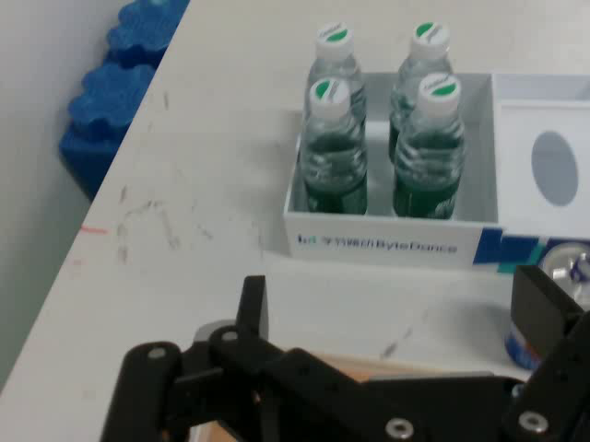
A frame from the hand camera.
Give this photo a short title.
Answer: Robot gripper facing a box of bottles
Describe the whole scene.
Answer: A white tabletop holds a white ByteDance-branded box with clear bottles standing in one of its compartments. A black gripper reaches in from the bottom of the view, near a can at the right and a partly hidden tan object. Something blue with a wavy shape sits beyond the table at the upper left.
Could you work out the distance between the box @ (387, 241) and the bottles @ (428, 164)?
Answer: They're about 91 mm apart.
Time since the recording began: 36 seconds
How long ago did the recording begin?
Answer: 36 seconds
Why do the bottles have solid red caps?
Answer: They don't; the caps are white and green.
